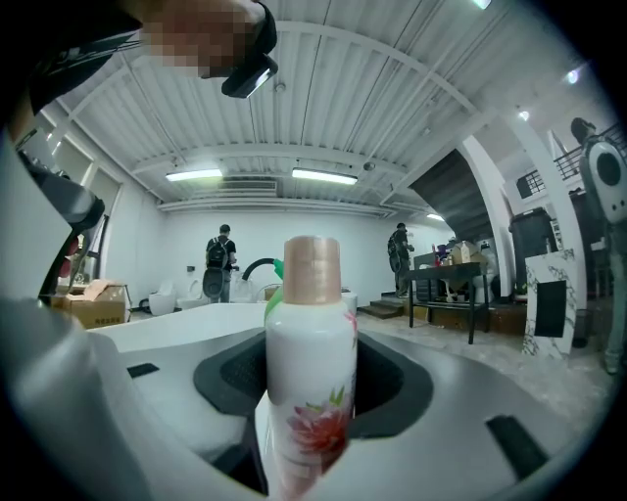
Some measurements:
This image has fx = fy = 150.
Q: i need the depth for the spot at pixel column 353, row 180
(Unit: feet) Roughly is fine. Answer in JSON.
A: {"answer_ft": 8}
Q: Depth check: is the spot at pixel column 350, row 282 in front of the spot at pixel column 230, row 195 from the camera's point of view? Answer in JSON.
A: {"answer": false}
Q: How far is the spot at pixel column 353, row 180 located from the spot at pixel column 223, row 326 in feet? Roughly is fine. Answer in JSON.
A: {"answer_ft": 9}
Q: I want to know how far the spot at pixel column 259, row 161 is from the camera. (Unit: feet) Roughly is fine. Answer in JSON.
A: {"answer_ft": 8}
